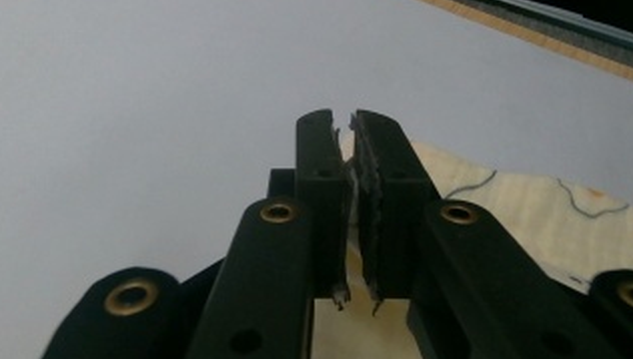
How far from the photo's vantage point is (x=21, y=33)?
22.3cm

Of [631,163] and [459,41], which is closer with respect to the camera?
[631,163]

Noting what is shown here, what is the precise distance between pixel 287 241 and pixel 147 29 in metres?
0.199

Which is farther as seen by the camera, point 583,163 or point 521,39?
point 521,39

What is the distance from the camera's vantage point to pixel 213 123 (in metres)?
0.196

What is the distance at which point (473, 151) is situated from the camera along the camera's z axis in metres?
0.192

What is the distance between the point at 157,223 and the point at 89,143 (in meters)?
0.054

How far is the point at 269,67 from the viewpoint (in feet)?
0.707

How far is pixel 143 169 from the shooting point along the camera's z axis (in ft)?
0.599

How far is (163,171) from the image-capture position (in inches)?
7.17

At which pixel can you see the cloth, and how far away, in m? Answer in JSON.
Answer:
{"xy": [531, 219], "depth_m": 0.166}

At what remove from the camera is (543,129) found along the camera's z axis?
0.201 meters

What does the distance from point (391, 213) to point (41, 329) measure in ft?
0.438

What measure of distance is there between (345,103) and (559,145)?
0.099 m

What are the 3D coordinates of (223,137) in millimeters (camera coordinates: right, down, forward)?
(-41, -19, 192)

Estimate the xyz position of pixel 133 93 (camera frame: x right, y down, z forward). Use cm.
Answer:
(-8.8, -4.1, 20.4)

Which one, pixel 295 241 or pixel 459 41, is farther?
pixel 459 41

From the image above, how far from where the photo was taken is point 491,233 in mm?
74
